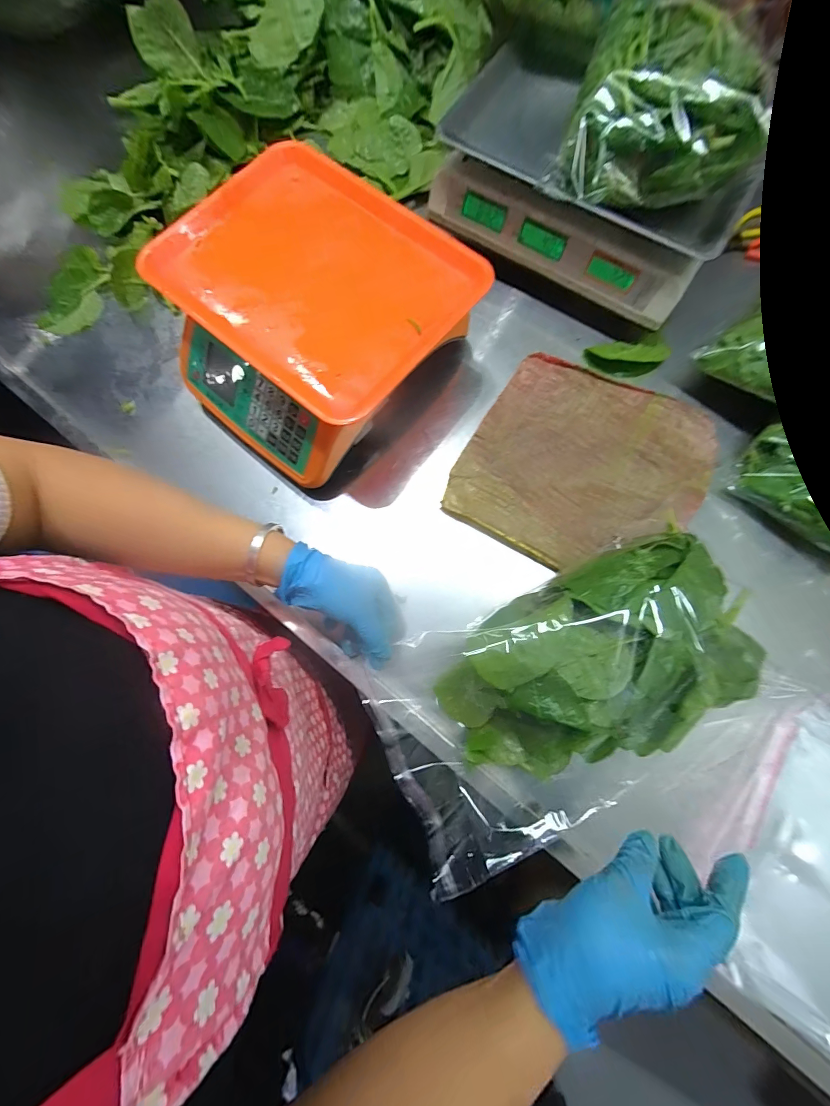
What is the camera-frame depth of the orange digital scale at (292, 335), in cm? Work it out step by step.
Edge pixels: (392, 199), (199, 403)
Real span across the line of sight ≈ 32.4 cm
Apparent span = √((392 - 199)² + (403 - 199)²) = 281 px
Focal length ≈ 380 px
Distance = focal length · real span / apparent span = 380 · 32.4 / 281 = 43.8 cm
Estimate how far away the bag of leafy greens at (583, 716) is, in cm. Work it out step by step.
Edge pixels: (419, 820), (794, 685)
Real span across the line of sight ≈ 38.2 cm
Apparent span = √((794 - 419)² + (820 - 685)²) = 399 px
Distance = focal length · real span / apparent span = 380 · 38.2 / 399 = 36.4 cm
